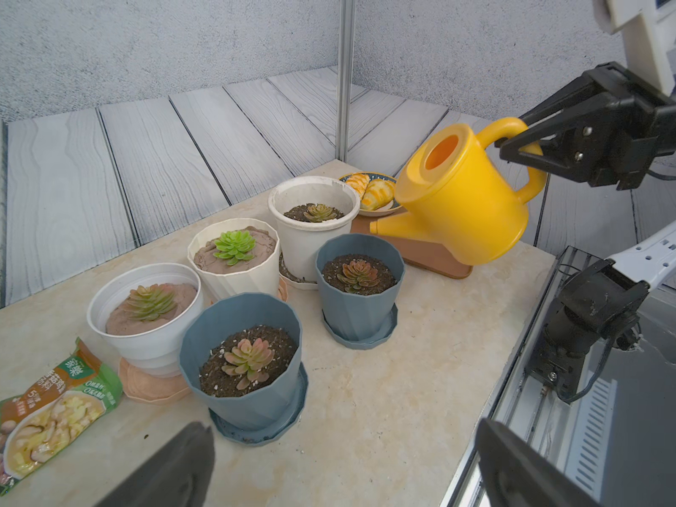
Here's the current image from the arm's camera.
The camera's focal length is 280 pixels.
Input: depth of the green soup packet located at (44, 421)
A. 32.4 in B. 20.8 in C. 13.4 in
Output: C
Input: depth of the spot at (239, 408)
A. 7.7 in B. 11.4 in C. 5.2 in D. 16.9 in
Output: B
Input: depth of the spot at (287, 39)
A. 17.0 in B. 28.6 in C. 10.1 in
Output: B
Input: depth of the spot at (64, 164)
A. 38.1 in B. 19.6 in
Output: B
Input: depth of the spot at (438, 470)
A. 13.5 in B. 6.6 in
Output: A
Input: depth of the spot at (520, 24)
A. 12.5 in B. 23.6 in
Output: B
